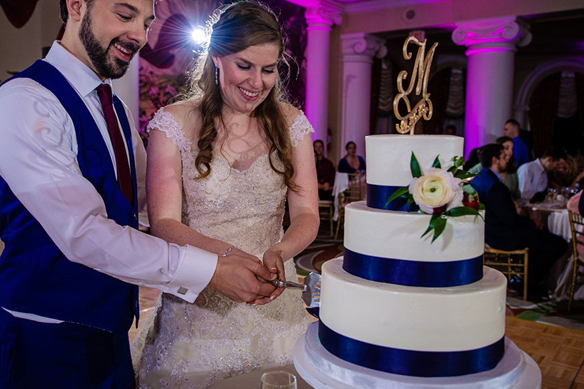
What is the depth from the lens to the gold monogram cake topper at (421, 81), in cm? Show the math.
Opposite edges: (417, 39), (410, 134)
Actual size across the view ≈ 28.9 cm
Apparent size = √((417 − 410)² + (134 − 39)²) = 95 px
Focal length ≈ 500 px
Distance = focal length × actual size ÷ apparent size = 500 × 28.9 ÷ 95 = 152.1 cm
